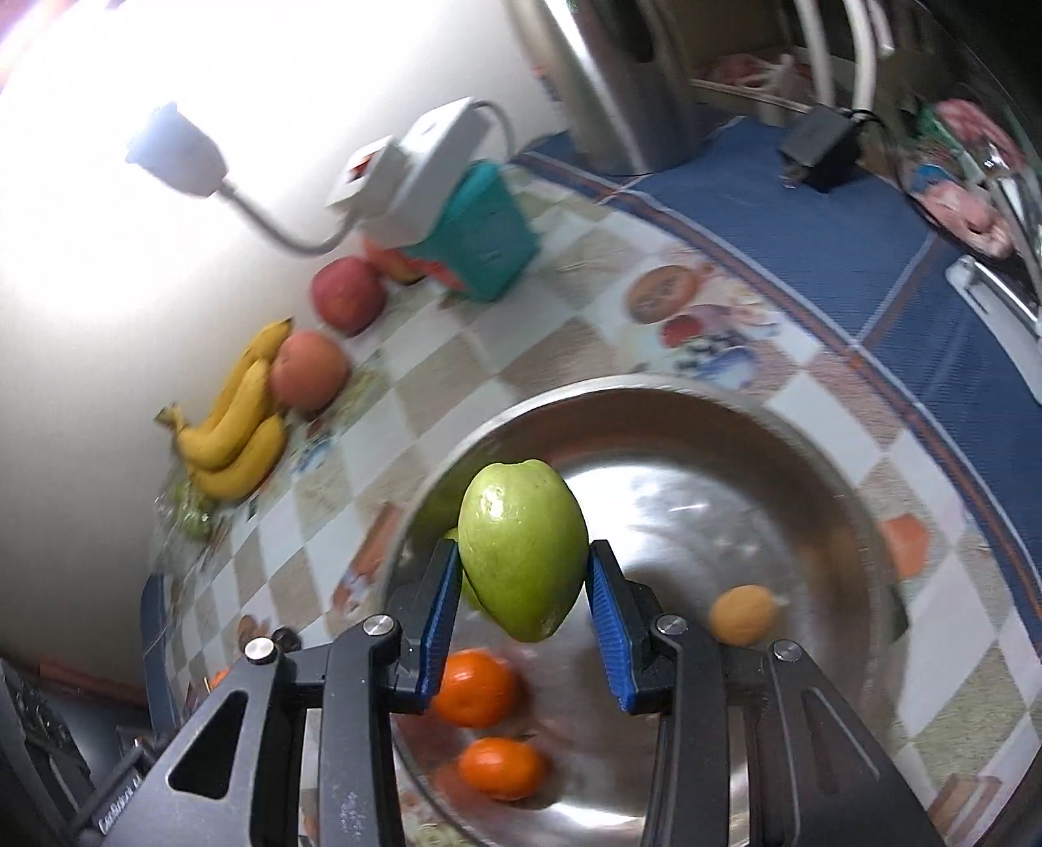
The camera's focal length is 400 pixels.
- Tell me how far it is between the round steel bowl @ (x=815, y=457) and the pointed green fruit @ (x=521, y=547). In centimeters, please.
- 11.4 centimeters.
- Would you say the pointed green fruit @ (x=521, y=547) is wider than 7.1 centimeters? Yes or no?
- No.
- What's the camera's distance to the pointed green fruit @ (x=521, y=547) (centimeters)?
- 10.1 centimeters.
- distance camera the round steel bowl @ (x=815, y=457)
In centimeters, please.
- 12.0 centimeters.
